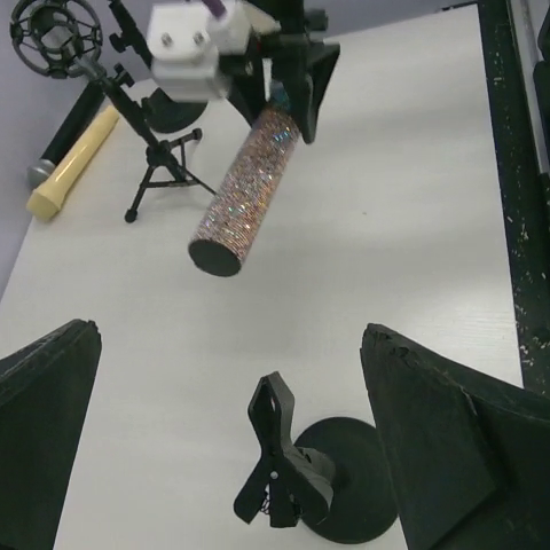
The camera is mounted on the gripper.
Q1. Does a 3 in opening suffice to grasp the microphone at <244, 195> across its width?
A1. yes

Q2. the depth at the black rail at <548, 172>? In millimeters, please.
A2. Its depth is about 478 mm.

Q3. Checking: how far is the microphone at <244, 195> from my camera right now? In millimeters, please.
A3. About 310 mm.

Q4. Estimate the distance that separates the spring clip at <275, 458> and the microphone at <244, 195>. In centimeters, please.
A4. About 17.0 cm.

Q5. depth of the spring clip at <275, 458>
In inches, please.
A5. The spring clip at <275, 458> sits about 9.3 in away.

